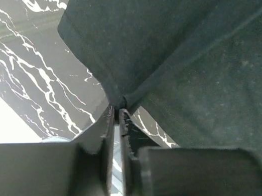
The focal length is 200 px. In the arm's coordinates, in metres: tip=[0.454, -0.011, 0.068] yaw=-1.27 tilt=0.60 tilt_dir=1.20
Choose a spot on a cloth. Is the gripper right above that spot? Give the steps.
Cloth: pixel (120, 103)
Where the gripper would land: (143, 85)
Offset right in the picture: about -0.019 m
Offset up in the picture: about -0.020 m
Picture right, in the arm's axes = (cos(yaw), sin(yaw)) = (cos(-1.27), sin(-1.27)) = (0.296, -0.955)
Picture up, in the arm's axes = (-sin(yaw), cos(yaw)) = (0.955, 0.296)
Move = offset right * picture right + offset up * picture up = -0.019 * (0.296, -0.955) + (-0.020) * (0.955, 0.296) = (-0.025, 0.012) m
New position = tip + move = (0.454, -0.011) + (-0.025, 0.012) = (0.429, 0.001) m
Length of the move = sqrt((-0.025)^2 + 0.012^2) = 0.028 m
Lined up (within 0.02 m)? 0.028 >= 0.02, so no
